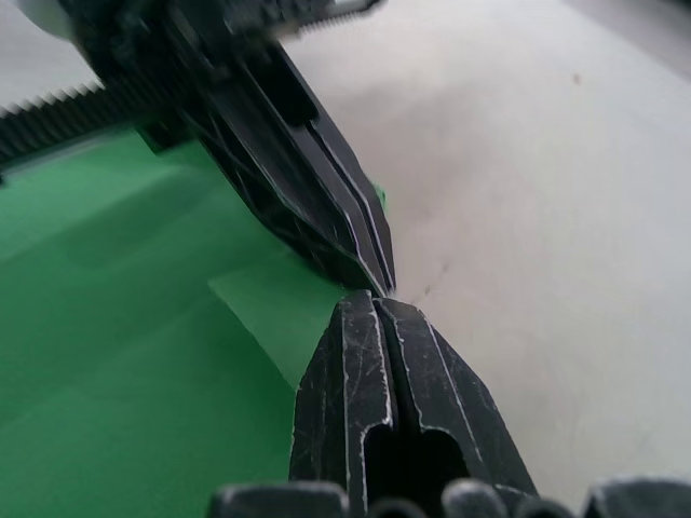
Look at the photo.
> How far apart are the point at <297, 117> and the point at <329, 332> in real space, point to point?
6.4 cm
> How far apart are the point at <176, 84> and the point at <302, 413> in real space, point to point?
8.4 cm
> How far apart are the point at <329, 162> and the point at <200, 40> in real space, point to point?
4.1 cm
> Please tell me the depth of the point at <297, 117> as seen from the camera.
11.4 cm
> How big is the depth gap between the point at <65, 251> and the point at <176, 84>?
3.1 cm
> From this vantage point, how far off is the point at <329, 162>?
11.2 cm
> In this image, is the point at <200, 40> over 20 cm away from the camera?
nope
